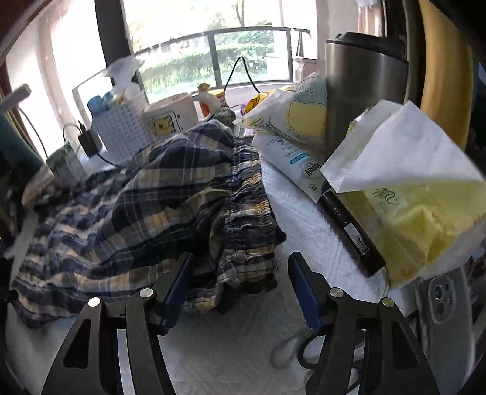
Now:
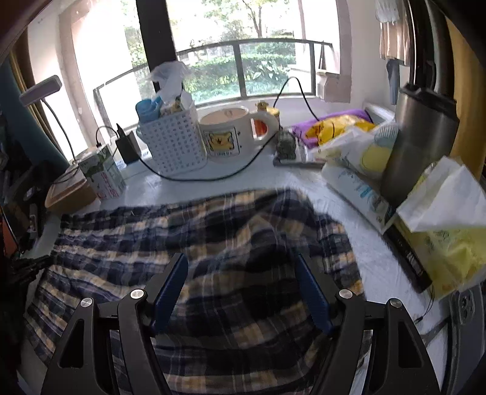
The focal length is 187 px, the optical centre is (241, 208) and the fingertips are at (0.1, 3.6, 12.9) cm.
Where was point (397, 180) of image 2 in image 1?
[335, 143]
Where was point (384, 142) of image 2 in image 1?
[307, 97]
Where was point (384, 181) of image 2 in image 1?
[327, 150]
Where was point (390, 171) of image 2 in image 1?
[329, 135]
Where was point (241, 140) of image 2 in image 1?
[181, 122]
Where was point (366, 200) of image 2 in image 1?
[297, 167]
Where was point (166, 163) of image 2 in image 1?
[117, 152]
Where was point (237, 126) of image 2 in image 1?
[177, 109]
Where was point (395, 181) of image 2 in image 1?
[334, 144]
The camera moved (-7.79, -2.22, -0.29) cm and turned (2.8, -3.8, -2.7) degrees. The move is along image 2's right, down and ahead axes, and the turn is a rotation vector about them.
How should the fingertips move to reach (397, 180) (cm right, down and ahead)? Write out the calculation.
Same point in image 1: (335, 143)
Lens distortion: too large to triangulate
Depth ≈ 16.7 cm
Right of the camera ≈ 19.1 cm
Down from the camera ≈ -3.4 cm
Offset = (right, down, depth) − fingertips = (19.1, -3.4, 16.7) − (0.1, 3.6, 12.9) = (19.0, -7.0, 3.8) cm
Between the fingers? no
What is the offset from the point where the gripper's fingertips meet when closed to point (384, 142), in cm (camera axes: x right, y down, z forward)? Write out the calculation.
Same point in image 1: (307, 97)
Lens distortion: too large to triangulate
Depth ≈ 14.9 cm
Right of the camera ≈ 15.5 cm
Down from the camera ≈ -7.1 cm
Offset = (right, down, depth) − fingertips = (15.5, -7.1, 14.9) − (0.1, 3.6, 12.9) = (15.4, -10.7, 2.0) cm
Between the fingers? no
